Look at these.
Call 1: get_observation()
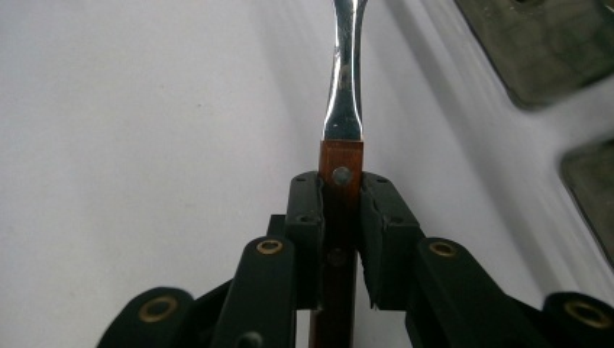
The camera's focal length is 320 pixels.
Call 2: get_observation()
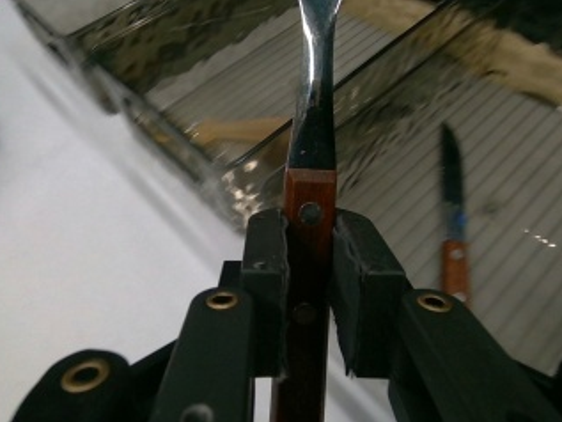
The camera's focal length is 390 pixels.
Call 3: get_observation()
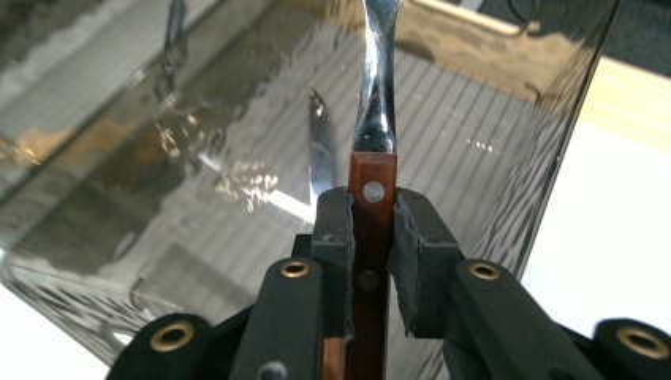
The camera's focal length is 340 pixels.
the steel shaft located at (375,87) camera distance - 88 millimeters
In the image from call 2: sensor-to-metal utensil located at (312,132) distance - 87 millimeters
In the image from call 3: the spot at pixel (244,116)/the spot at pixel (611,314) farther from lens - the spot at pixel (244,116)
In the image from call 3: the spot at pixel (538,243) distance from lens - 190 millimeters
